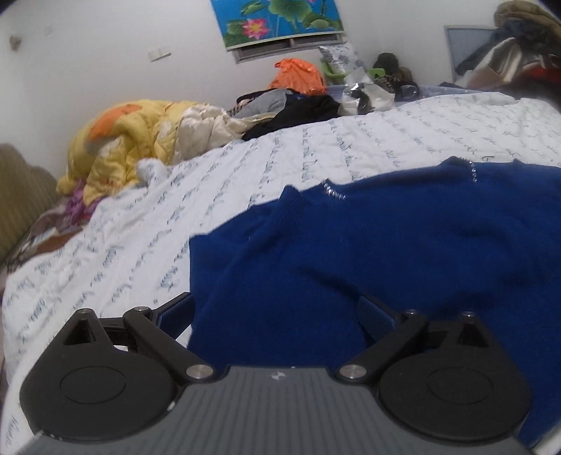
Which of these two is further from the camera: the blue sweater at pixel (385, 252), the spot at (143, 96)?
The spot at (143, 96).

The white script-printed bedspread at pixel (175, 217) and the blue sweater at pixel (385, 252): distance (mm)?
They're about 296 mm apart.

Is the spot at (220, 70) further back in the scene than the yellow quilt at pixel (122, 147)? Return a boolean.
true

